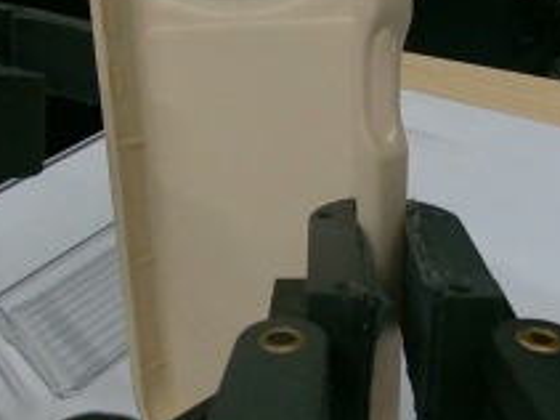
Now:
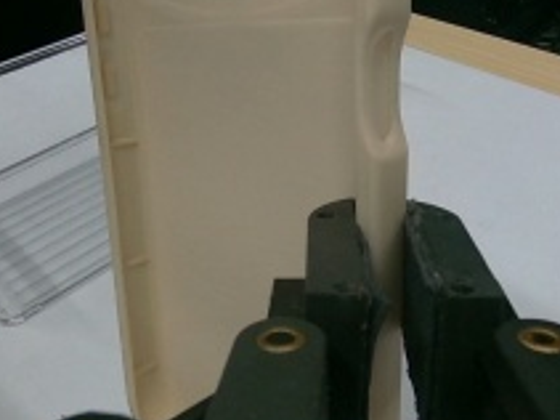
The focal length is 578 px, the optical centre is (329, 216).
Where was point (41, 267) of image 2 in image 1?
[90, 341]
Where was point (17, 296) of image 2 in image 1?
[70, 370]
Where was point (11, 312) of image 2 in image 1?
[65, 386]
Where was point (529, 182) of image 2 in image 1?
[542, 221]
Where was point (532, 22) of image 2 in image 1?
out of view
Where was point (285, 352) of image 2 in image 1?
on the gripper
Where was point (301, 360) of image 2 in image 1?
on the gripper
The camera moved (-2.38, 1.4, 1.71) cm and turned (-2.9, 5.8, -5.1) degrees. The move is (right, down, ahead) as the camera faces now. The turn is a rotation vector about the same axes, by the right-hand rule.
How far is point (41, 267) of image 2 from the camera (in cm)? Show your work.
Match in image 1: (90, 341)
Lens distortion: small
Corrected for the turn = (90, 341) rotated by (2.9, -5.8, 5.1) degrees = (11, 291)
Parallax in x = 11 - 41 = -30 px
Pixels from centre = 11 - 329 = -318 px
Depth = (focal length · move right - pixels from centre · move ahead) / parallax = (578 · (-2.38) - (-318) · 1.71) / (-30) = (-1375.64 - (-543.78)) / (-30) = -831.86 / (-30) = 27.7 cm
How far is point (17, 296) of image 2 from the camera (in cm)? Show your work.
Match in image 1: (70, 370)
Lens distortion: small
Corrected for the turn = (70, 370) rotated by (2.9, -5.8, 5.1) degrees = (-12, 319)
Parallax in x = -12 - 17 = -29 px
Pixels from centre = -12 - 329 = -341 px
Depth = (focal length · move right - pixels from centre · move ahead) / parallax = (578 · (-2.38) - (-341) · 1.71) / (-29) = (-1375.64 - (-583.11)) / (-29) = -792.53 / (-29) = 27.3 cm
